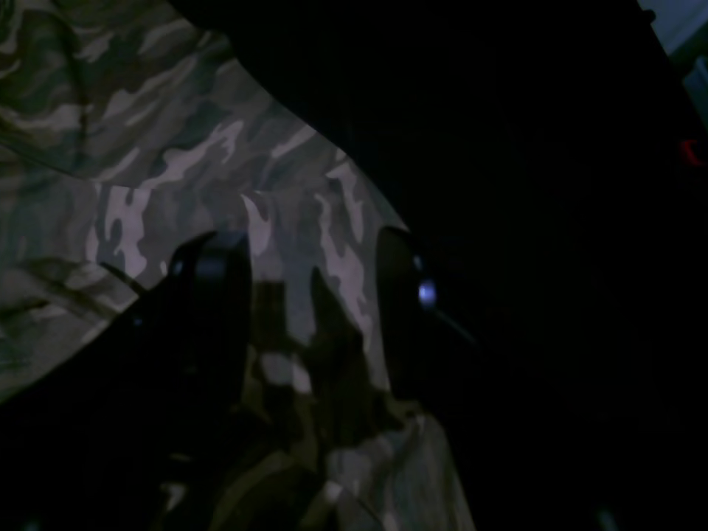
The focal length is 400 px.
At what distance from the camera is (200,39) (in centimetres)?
28.6

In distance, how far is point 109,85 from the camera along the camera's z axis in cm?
24.8

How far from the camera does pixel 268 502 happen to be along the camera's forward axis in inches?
7.75

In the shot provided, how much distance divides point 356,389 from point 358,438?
26mm

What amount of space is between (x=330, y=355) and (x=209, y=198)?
0.12m

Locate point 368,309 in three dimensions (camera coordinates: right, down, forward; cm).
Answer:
(0.9, 2.8, 25.7)

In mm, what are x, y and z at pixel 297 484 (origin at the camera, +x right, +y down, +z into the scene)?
(-29, 113, 206)

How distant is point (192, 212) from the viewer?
239mm

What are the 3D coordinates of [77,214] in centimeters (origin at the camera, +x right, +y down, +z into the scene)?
(-15.8, -2.9, 21.4)

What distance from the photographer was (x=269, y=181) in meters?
0.27

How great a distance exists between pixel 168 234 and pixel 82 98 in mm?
107

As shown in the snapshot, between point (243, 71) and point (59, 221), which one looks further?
point (243, 71)

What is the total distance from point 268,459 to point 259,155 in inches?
7.37

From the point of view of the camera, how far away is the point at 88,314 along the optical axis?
0.650ft

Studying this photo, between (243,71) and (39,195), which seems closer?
(39,195)

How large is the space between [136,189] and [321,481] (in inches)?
7.77

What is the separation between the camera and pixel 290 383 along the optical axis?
0.22 m

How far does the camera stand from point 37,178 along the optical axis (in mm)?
212

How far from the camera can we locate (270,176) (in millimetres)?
266

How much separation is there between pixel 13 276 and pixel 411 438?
0.765 ft

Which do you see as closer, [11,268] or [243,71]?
[11,268]
